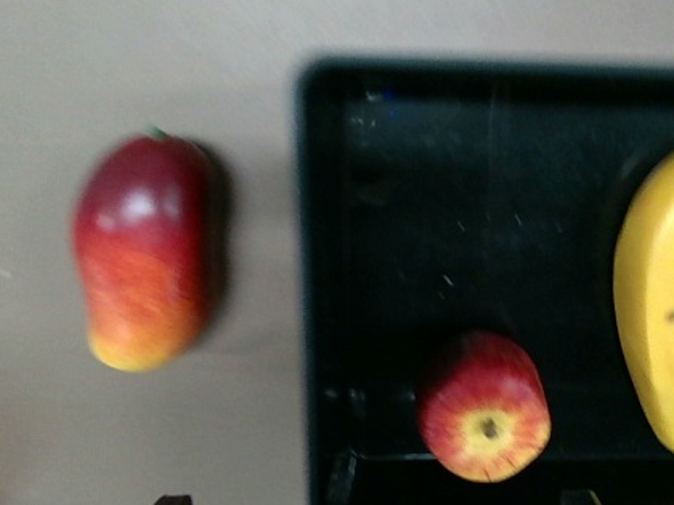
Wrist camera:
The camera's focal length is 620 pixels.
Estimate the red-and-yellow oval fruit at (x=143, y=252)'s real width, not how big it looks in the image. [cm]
~7.4 cm.

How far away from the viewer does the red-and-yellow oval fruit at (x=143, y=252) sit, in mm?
~273 mm.

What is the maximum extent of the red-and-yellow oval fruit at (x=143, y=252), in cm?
~10.7 cm.

